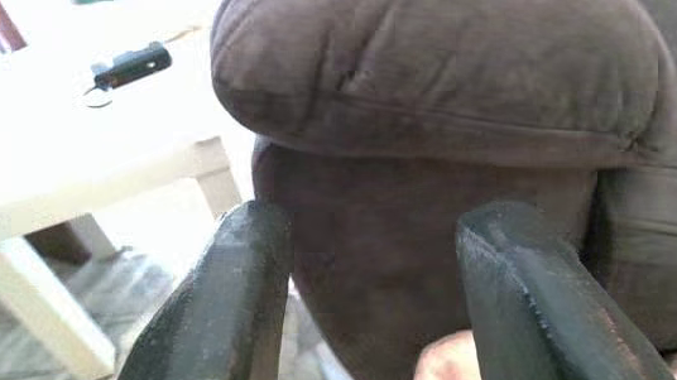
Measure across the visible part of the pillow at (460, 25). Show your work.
Real size ≈ 22.0 cm
Opposite edges: (219, 10), (661, 38)
Size in the image = √((661 − 219)² + (38 − 10)²) = 443 px
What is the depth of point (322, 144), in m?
0.24
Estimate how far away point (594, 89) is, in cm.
23.4
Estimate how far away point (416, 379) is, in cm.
33.2
